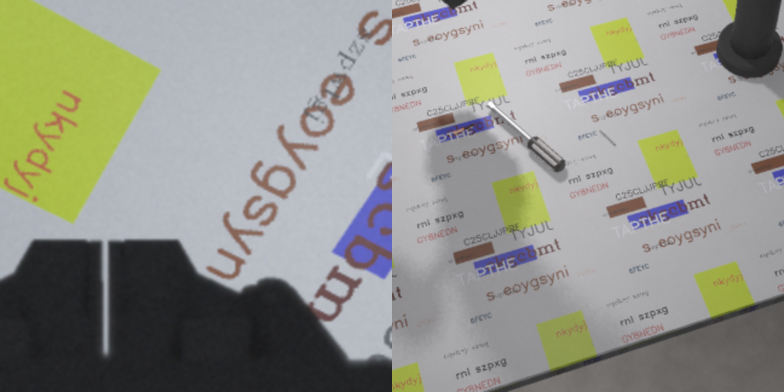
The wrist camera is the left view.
Say the depth of the surface at (269, 189).
[A] 651 mm [B] 300 mm [C] 1415 mm
B
Estimate depth: the surface at (363, 59).
[A] 607 mm [B] 1273 mm [C] 138 mm [D] 289 mm
D
Please report the distance between the lens and the surface at (283, 8).
[A] 128 mm [B] 58 mm [C] 281 mm
C
How far away does the surface at (387, 195) sit from the point where this was shot?
[A] 305 mm [B] 211 mm
A
